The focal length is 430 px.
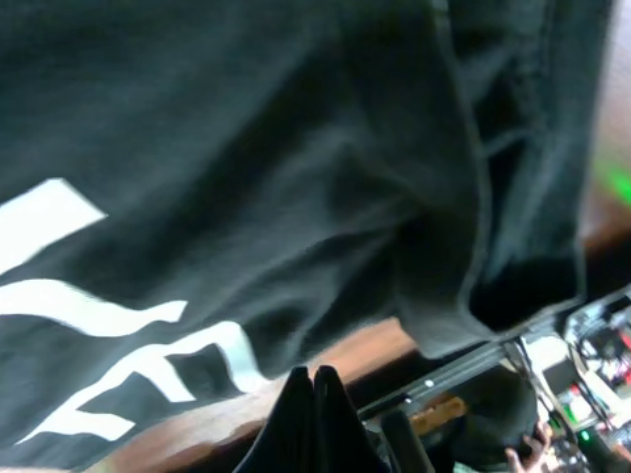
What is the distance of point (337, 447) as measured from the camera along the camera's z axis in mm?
60

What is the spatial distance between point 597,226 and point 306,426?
0.909ft

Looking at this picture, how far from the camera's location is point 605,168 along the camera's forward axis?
22.2cm

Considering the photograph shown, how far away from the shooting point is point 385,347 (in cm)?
30.3

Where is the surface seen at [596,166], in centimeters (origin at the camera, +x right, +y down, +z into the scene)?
(14.4, -3.6, 21.6)

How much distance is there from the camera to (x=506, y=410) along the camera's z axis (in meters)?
0.934

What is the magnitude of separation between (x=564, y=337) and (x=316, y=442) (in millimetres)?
329

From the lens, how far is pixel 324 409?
7.2 cm

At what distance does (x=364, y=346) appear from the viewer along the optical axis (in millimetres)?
289

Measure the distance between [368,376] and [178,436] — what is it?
14.5 cm

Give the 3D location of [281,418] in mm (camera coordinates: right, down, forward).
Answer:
(-5, 29, 69)

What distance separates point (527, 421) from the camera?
3.038 feet

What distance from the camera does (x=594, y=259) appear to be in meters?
0.308

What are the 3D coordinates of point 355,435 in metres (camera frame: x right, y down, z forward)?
(0.006, 0.030, 0.063)

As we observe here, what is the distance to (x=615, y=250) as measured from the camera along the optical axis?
30.6 cm
